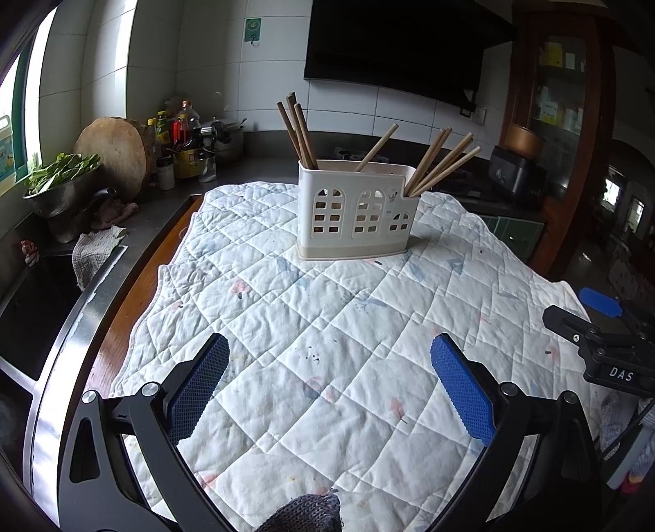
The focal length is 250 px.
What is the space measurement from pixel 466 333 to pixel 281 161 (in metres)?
0.952

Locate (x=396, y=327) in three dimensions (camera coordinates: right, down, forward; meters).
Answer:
(0.081, 0.076, 0.295)

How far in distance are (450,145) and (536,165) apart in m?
0.511

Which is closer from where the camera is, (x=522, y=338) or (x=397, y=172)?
(x=522, y=338)

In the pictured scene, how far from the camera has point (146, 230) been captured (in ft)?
1.553

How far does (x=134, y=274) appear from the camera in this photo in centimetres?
36.2

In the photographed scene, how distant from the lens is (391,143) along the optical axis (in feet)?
3.748

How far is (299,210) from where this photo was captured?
360 millimetres

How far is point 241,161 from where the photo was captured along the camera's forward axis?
3.188 feet

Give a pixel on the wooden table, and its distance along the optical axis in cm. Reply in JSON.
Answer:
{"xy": [135, 287], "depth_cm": 31.6}

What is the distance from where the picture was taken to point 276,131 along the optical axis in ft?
3.399

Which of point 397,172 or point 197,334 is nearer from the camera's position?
point 197,334

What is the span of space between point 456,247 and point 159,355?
538 mm

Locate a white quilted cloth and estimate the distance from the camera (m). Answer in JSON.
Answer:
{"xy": [328, 327], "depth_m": 0.287}

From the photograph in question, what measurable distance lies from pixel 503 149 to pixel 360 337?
1.240 m

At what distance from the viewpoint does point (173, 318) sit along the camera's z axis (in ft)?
0.875

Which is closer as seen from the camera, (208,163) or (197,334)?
(197,334)

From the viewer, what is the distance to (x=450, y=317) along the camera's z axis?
1.024ft

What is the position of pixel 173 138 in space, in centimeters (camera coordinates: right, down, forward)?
(-52.7, -42.4, 65.2)
